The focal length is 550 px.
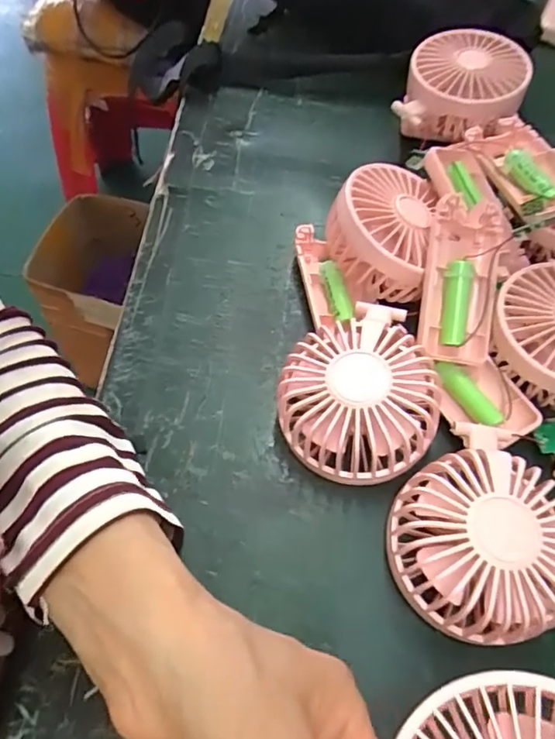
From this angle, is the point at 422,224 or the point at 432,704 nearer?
the point at 432,704

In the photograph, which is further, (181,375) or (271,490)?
(181,375)

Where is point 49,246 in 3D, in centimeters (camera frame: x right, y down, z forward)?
(-41.9, -22.7, 102.0)

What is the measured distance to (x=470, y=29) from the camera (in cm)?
43.3

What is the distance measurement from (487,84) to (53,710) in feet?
1.56

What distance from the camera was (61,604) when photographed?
216 mm

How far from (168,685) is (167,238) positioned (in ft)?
0.94

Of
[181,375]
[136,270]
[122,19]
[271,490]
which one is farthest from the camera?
[122,19]

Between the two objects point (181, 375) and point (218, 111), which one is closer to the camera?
point (181, 375)

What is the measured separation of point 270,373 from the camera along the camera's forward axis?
0.34m

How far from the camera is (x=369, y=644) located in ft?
0.88

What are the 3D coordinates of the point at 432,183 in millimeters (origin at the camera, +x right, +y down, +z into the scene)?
(105, -125, 374)

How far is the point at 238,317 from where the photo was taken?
0.36 metres

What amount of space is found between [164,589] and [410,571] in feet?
0.39

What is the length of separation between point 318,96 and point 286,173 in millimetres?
100

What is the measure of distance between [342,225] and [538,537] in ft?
0.65

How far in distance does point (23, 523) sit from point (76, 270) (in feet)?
2.96

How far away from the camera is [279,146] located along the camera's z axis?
43.1 cm

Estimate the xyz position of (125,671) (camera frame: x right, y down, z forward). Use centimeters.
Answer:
(-5.3, 10.6, 19.5)

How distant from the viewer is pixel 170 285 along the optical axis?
0.37m

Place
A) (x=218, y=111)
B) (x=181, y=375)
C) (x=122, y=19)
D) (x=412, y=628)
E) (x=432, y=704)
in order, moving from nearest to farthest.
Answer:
(x=432, y=704)
(x=412, y=628)
(x=181, y=375)
(x=218, y=111)
(x=122, y=19)

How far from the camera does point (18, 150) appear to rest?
4.738 feet

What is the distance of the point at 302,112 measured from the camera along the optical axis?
1.523 ft
